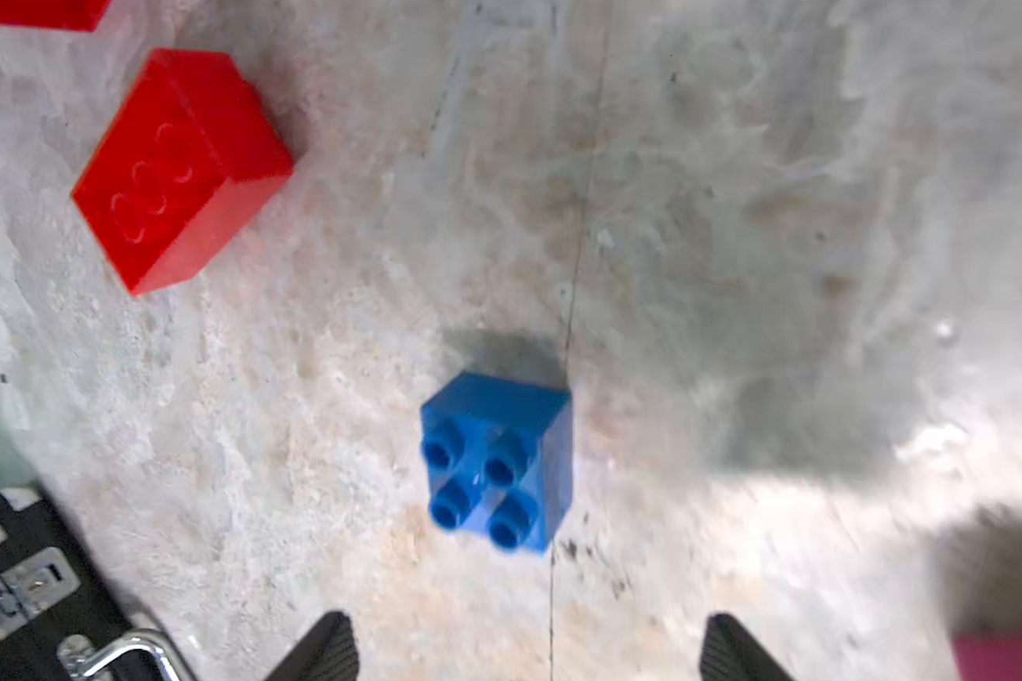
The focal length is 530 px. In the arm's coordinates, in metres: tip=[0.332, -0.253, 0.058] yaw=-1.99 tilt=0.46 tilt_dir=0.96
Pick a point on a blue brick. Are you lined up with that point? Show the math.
Blue brick: pixel (495, 460)
Going straight down, the gripper lands at: (605, 479)
Gap right in the picture ≈ -0.019 m
Gap up in the picture ≈ 0.015 m
Picture right, in the arm's axes = (cos(yaw), sin(yaw)) = (cos(-1.99), sin(-1.99)) = (-0.407, -0.913)
Picture up, in the arm's axes = (-sin(yaw), cos(yaw)) = (0.913, -0.407)
Move = gap right × picture right + gap up × picture up = -0.019 × (-0.407, -0.913) + 0.015 × (0.913, -0.407) = (0.021, 0.011) m
New position = tip + move = (0.332, -0.253) + (0.021, 0.011) = (0.353, -0.242) m
Length of the move = √(0.021² + 0.011²) = 0.024 m
Lined up (within 0.02 m)? 0.024 ≥ 0.02, so no
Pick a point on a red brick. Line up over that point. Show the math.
Red brick: pixel (183, 167)
Going straight down, the gripper lands at: (605, 479)
Gap right in the picture ≈ -0.103 m
Gap up in the picture ≈ 0.070 m
Picture right, in the arm's axes = (cos(yaw), sin(yaw)) = (cos(-1.99), sin(-1.99)) = (-0.407, -0.913)
Picture up, in the arm's axes = (-sin(yaw), cos(yaw)) = (0.913, -0.407)
Move = gap right × picture right + gap up × picture up = -0.103 × (-0.407, -0.913) + 0.070 × (0.913, -0.407) = (0.106, 0.066) m
New position = tip + move = (0.332, -0.253) + (0.106, 0.066) = (0.438, -0.187) m
Length of the move = √(0.106² + 0.066²) = 0.125 m
Lined up already (within 0.02 m)? 0.125 ≥ 0.02, so no
